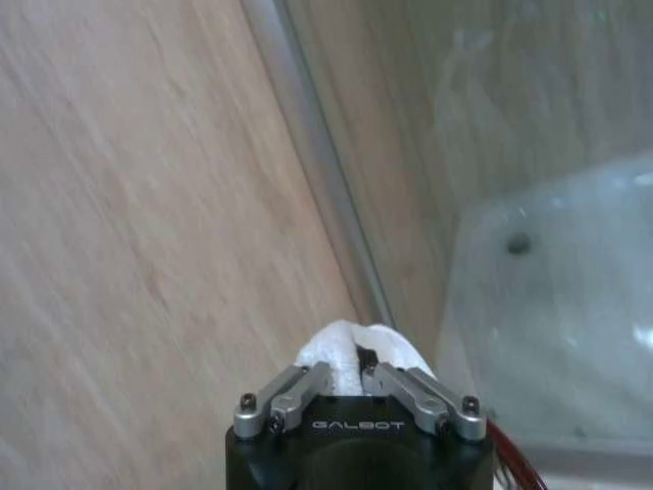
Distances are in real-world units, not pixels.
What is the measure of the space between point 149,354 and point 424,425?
0.206 meters

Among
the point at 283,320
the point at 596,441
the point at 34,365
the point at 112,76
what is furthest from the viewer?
the point at 596,441

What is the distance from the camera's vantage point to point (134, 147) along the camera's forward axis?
0.253 metres

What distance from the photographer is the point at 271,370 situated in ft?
1.095

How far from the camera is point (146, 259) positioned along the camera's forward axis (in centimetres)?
25.0

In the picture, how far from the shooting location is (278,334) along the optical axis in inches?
13.62

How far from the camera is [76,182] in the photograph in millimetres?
220

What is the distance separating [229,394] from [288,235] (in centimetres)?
14.3

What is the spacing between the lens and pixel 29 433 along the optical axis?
18.7 cm

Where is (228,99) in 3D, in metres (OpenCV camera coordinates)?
(-0.105, -0.114, 0.332)

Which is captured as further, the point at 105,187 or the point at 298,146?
the point at 298,146

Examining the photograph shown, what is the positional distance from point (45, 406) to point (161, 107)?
0.179 meters

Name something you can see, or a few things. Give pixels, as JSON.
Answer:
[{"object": "white towel", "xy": [353, 348]}]

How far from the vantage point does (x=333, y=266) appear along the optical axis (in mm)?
432

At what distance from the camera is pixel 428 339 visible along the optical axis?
1.643ft

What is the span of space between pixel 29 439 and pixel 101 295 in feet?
0.227

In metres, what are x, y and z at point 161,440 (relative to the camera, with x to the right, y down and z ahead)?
(-0.125, 0.104, 0.242)

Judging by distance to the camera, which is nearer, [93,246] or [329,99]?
[93,246]
